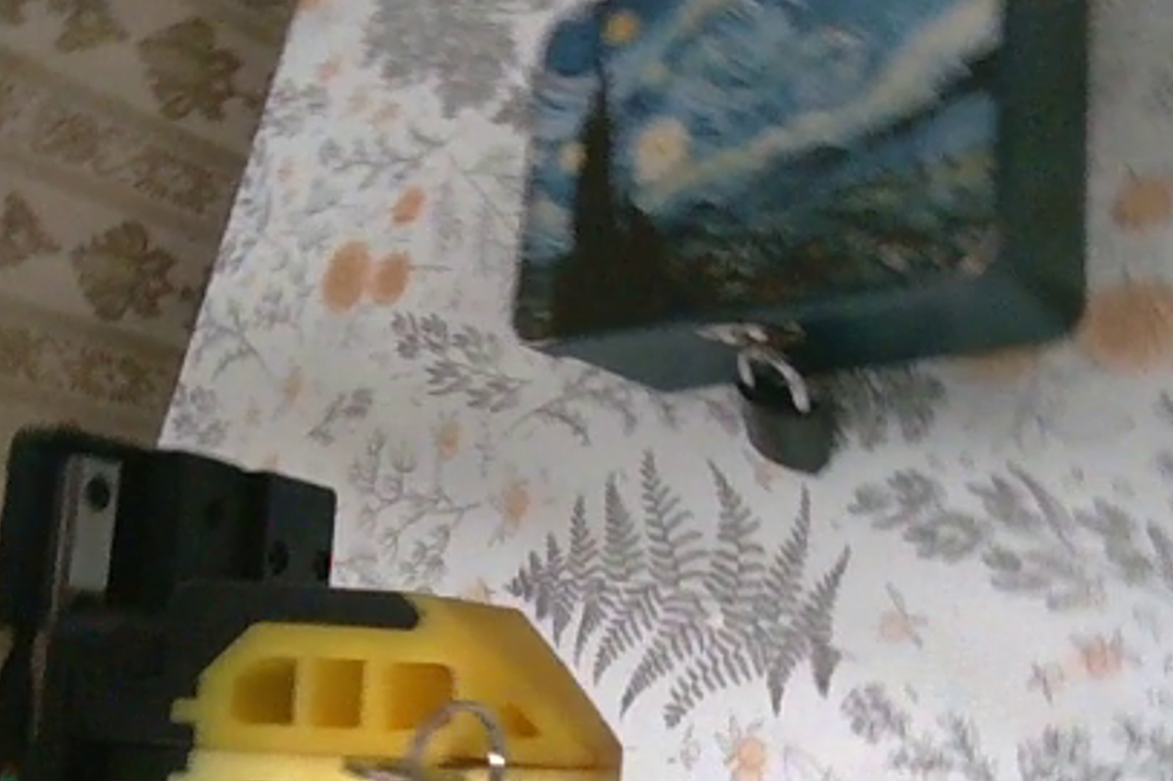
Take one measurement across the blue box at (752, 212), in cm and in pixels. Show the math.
Physical size ≈ 20.0 cm
Edge pixels: (513, 320), (1089, 62)
Size in pixels = sqrt((1089 - 513)^2 + (320 - 62)^2) = 631 px
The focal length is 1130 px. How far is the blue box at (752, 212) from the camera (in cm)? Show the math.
Depth = focal length * physical size / size in pixels = 1130 * 20.0 / 631 = 35.8 cm
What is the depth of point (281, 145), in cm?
68.0
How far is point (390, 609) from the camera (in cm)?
17.1
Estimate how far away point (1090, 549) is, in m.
0.325
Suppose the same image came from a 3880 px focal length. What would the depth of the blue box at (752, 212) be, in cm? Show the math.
Depth = focal length * physical size / size in pixels = 3880 * 20.0 / 631 = 123.0 cm
